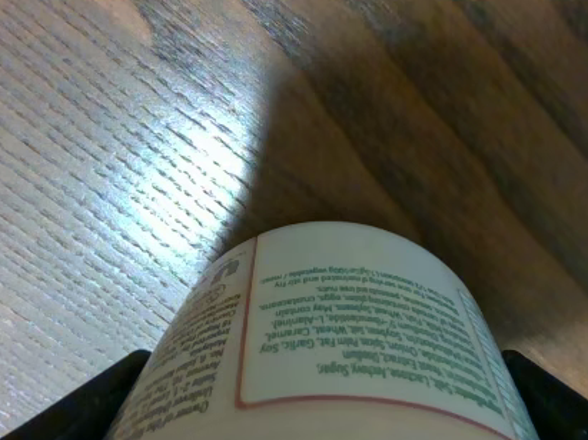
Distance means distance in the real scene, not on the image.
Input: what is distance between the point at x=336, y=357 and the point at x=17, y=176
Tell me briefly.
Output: Around 86 millimeters, point to point.
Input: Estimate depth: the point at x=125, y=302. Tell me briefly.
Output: 116 millimeters or so.
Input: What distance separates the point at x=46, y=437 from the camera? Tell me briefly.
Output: The depth is 64 millimeters.
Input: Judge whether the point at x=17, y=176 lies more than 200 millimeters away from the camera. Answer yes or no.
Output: no
